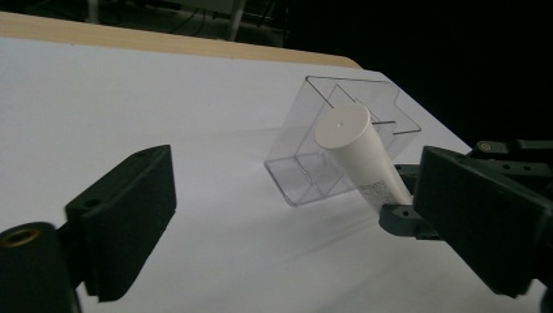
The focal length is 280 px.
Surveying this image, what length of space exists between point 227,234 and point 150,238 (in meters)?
0.137

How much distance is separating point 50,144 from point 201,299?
0.165m

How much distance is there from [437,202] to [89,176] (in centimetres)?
22.3

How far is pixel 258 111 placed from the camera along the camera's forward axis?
13.95 inches

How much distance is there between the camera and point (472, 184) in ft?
0.247

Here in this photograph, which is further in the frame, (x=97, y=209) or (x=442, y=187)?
(x=442, y=187)

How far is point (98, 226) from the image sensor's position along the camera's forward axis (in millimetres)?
63

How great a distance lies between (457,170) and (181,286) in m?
0.168

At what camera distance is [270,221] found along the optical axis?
24.2 cm

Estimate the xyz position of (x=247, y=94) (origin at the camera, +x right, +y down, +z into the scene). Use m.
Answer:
(-0.037, -0.081, 0.371)

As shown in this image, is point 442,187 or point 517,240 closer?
point 517,240

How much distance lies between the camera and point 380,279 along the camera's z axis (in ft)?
0.797

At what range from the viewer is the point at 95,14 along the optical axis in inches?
52.06

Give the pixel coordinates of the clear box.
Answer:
[299, 178]

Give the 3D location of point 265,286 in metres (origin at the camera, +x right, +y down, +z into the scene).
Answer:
(-0.007, 0.093, 0.200)

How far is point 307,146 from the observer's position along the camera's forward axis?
0.767ft

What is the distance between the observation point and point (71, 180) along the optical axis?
7.88 inches
